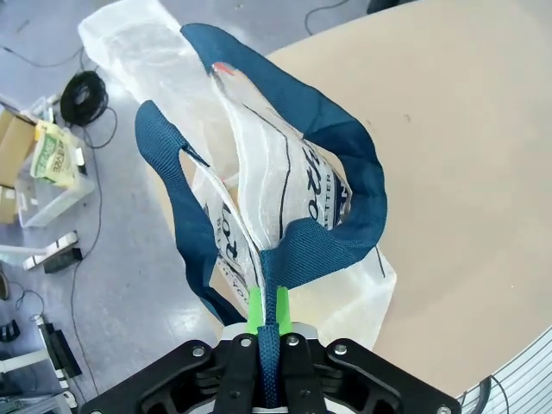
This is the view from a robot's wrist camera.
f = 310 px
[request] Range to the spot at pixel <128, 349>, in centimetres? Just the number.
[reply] 130.4
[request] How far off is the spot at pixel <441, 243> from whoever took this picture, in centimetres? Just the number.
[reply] 38.7
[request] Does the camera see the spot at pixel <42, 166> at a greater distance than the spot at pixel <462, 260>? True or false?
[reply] true
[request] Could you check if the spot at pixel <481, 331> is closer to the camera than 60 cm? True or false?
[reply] true
